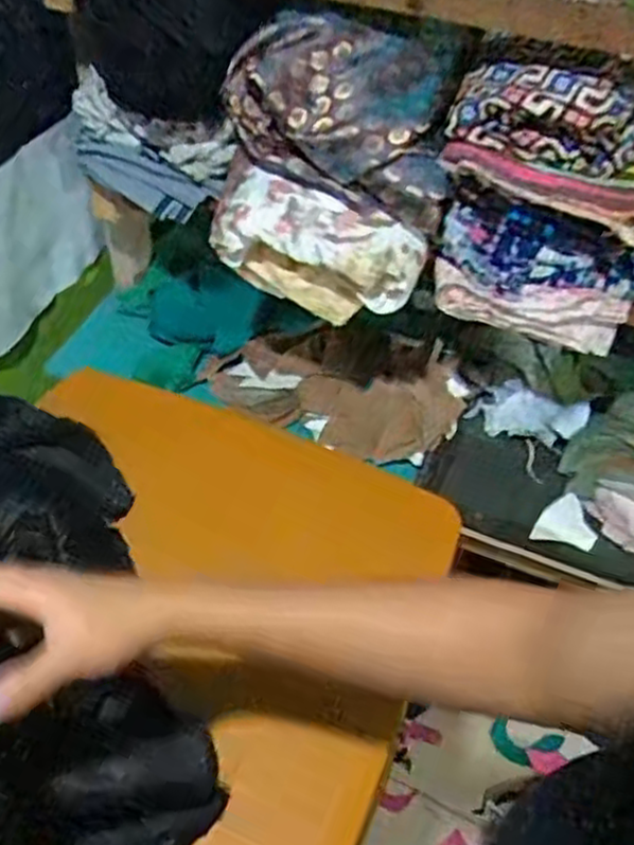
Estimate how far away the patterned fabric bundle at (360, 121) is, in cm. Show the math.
Endpoints: (225, 82), (443, 117)
Physical span: about 20.5 cm
Span in the image = sqrt((443 - 225)^2 + (117 - 82)^2) = 221 px
Focal length: about 770 px
Distance = focal length * physical span / span in the image = 770 * 20.5 / 221 = 71.4 cm
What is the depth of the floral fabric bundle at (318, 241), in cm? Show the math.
Endpoints: (216, 210), (414, 289)
Physical span: about 21.4 cm
Span in the image = sqrt((414 - 216)^2 + (289 - 210)^2) = 213 px
Distance = focal length * physical span / span in the image = 770 * 21.4 / 213 = 77.4 cm
